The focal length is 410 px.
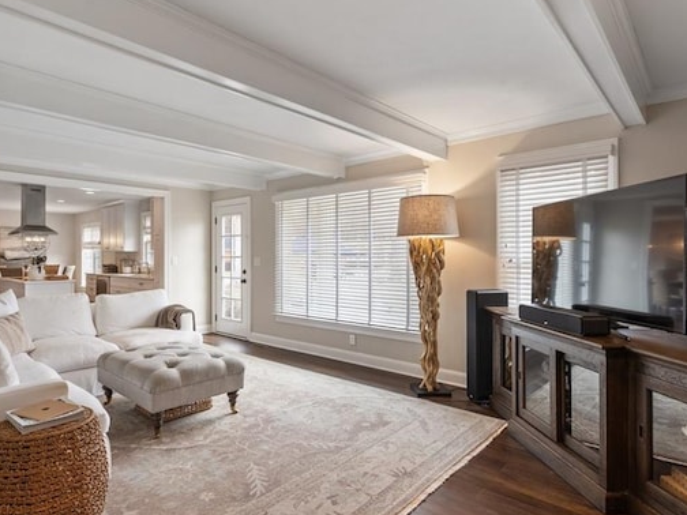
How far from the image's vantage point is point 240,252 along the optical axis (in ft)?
21.0

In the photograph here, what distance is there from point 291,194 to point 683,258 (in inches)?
170

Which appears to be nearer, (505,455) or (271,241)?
(505,455)

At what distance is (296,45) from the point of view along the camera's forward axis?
2.38m

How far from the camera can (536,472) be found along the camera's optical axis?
252 cm

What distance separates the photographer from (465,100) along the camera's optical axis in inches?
129

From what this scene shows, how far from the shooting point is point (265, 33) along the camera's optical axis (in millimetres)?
2234

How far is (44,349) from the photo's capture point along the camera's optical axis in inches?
124

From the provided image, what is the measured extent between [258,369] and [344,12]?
3.57 m

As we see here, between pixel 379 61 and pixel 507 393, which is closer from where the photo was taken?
pixel 379 61

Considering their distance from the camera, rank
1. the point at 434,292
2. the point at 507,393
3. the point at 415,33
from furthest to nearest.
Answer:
the point at 434,292, the point at 507,393, the point at 415,33

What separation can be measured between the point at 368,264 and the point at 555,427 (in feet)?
8.73

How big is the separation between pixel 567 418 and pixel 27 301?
4.43m

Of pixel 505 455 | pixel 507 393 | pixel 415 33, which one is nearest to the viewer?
pixel 415 33

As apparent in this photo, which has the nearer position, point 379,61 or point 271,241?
point 379,61

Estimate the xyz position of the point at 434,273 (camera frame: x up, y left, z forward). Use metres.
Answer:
(-0.15, -0.82, 3.89)

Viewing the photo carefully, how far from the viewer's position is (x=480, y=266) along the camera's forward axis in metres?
4.06

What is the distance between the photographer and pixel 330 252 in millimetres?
5237

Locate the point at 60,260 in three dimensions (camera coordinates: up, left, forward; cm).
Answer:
(-10, 769, 1071)

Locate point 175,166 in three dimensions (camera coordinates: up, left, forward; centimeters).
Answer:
(117, 219, 523)

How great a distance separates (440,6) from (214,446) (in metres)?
2.84

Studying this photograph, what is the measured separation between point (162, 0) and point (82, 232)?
1058cm

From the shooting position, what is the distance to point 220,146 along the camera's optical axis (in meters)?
3.84
